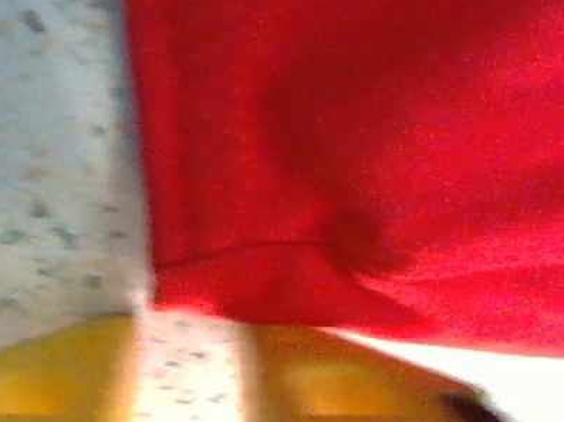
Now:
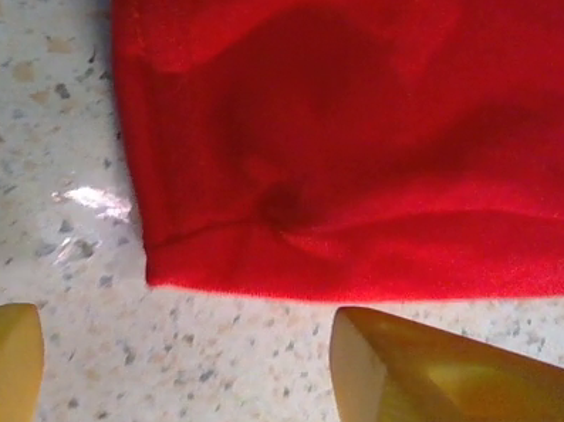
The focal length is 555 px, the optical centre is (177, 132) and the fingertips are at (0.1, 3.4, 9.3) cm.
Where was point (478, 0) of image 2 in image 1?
out of view
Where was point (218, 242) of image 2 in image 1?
[254, 265]
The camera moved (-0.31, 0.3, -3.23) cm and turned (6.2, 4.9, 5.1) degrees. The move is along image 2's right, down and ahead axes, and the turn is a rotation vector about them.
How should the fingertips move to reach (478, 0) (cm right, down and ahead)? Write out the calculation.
Same point in image 1: out of view, so can't triangulate
Depth by eye: about 10.2 cm
Right of the camera = (x - centre x) * depth / focal length = (478 - 177) * 10.2 / 555 = 5.5 cm
Down from the camera = (y - centre y) * depth / focal length = (0 - 132) * 10.2 / 555 = -2.4 cm
Offset = (right, down, depth) - fingertips = (5.5, -2.4, 10.2) - (0.1, 3.4, 9.3) = (5.4, -5.8, 0.9) cm
Would the fingertips close on that exact spot? no
